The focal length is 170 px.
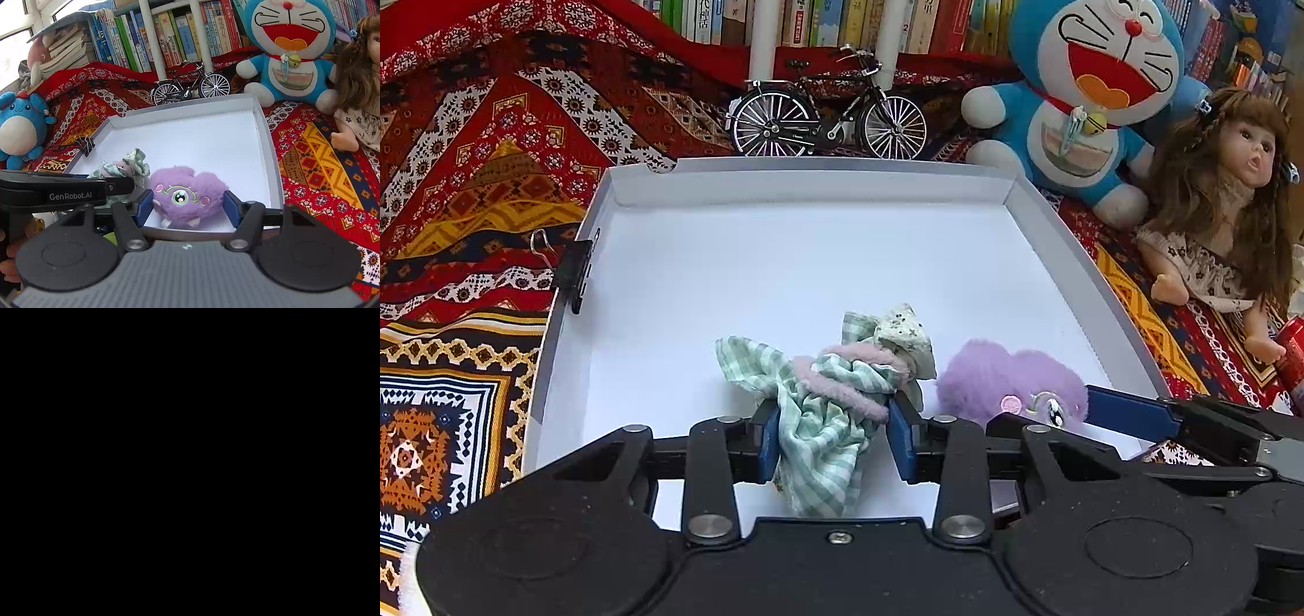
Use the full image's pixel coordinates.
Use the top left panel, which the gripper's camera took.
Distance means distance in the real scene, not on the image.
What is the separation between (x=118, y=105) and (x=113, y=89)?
4.6 cm

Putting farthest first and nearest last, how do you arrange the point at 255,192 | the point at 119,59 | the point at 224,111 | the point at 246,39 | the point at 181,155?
the point at 119,59 > the point at 246,39 > the point at 224,111 > the point at 181,155 > the point at 255,192

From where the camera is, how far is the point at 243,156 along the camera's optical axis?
8.50 inches

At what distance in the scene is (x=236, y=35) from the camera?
32.9cm

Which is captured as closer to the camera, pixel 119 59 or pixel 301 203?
pixel 301 203

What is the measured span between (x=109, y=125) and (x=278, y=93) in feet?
1.160

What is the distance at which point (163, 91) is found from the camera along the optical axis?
38.7 centimetres

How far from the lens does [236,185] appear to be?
0.615 ft

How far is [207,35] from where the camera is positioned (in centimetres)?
34.7

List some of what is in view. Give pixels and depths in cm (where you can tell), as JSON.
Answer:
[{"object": "round blue plush", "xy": [20, 132]}, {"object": "purple plush", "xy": [188, 192], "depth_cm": 14.0}, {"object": "red patterned cloth", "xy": [314, 153], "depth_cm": 19.5}]

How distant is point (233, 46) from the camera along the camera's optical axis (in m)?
0.348

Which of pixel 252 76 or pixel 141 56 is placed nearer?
pixel 252 76

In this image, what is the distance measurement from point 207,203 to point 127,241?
0.092m

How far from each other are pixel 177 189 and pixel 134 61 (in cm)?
39.2

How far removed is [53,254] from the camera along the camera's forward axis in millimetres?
40

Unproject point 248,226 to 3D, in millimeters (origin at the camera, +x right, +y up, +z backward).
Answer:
(26, -33, -68)

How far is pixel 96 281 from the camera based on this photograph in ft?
0.114

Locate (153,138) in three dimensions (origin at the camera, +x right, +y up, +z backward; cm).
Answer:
(-5.8, 2.1, -29.8)
